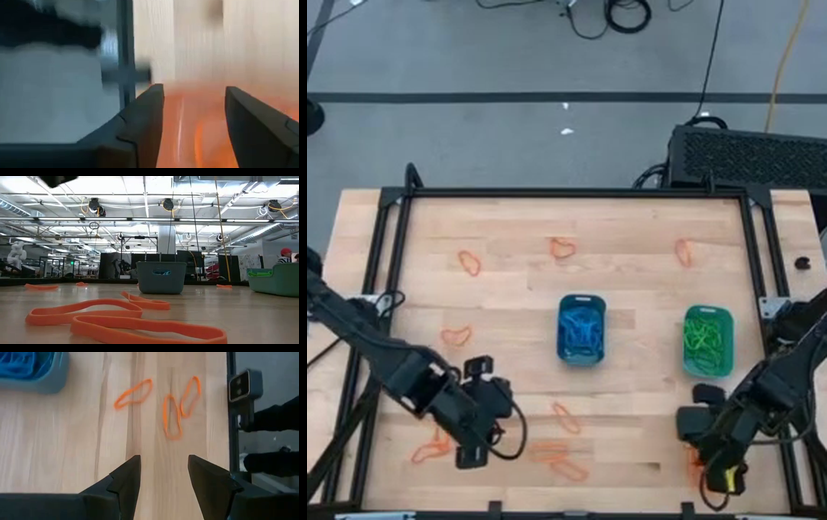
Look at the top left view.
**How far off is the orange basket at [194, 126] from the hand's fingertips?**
125 mm

